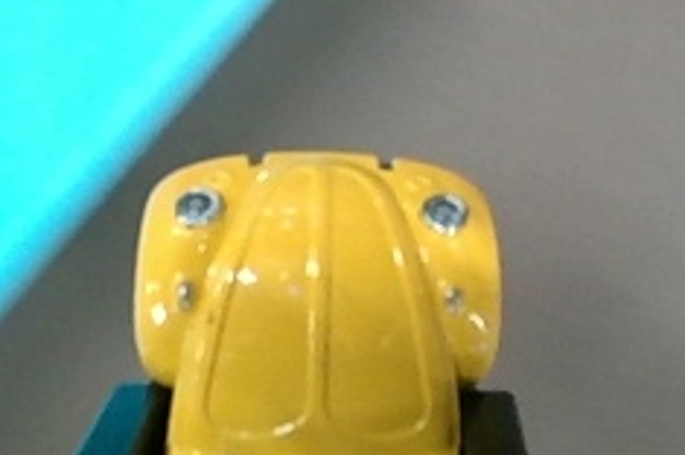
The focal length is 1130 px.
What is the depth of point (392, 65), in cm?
36.6
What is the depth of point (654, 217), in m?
0.369
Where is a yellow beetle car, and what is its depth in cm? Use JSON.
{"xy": [319, 293], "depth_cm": 14.2}
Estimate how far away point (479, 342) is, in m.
0.146
